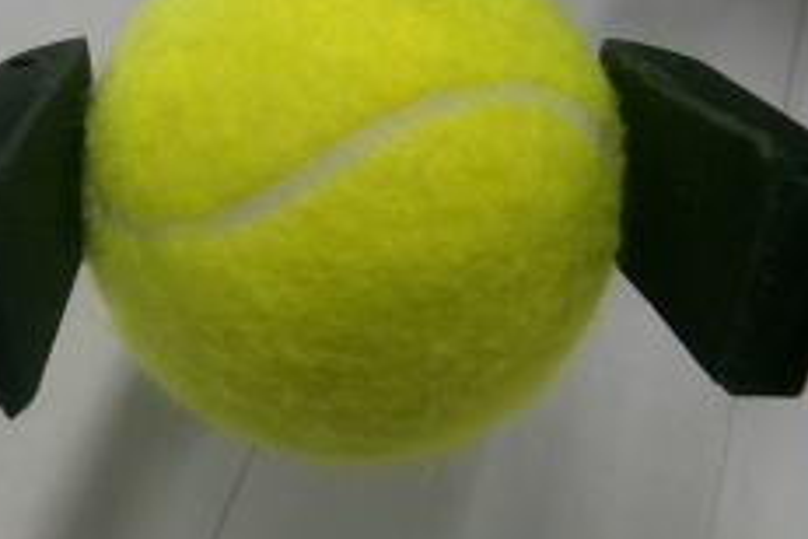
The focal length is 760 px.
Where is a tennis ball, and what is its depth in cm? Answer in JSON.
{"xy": [358, 134], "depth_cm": 6.0}
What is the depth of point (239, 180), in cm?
6.2
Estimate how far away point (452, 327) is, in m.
0.063
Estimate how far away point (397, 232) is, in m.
0.060
